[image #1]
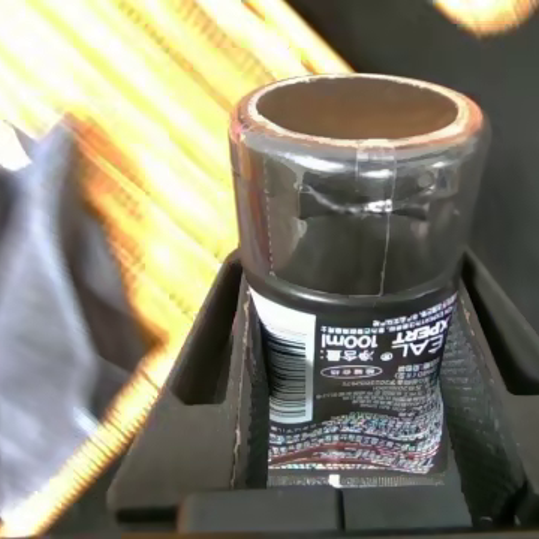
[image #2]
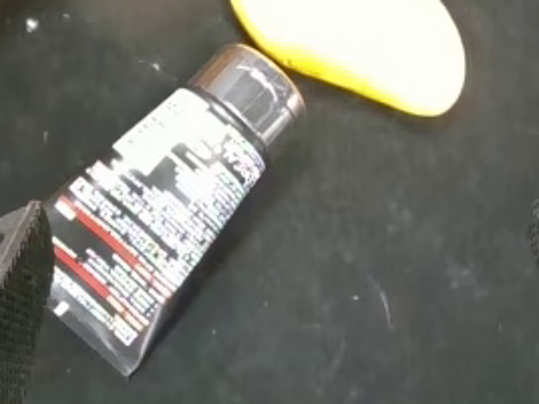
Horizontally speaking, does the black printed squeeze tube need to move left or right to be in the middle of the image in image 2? right
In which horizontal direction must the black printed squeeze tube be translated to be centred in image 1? left
